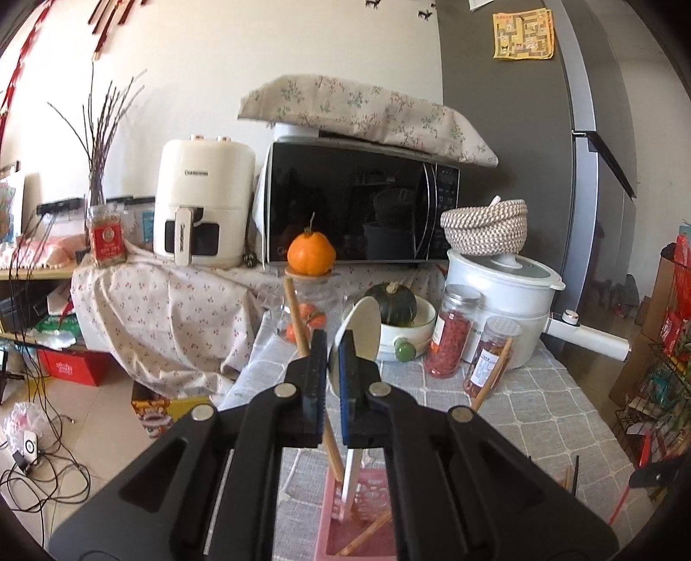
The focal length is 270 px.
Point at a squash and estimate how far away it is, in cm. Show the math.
Pixel: (310, 252)
Edges: (296, 237), (333, 264)
Size in the image = √((333 − 296)² + (264 − 237)²) = 46 px
Physical size ≈ 7.5 cm
Depth = focal length × physical size / size in the image = 270 × 7.5 / 46 = 44.0 cm
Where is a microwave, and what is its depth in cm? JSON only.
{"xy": [378, 201], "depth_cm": 54.0}
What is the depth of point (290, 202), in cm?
48.7
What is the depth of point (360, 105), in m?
0.45
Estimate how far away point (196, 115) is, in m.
0.63
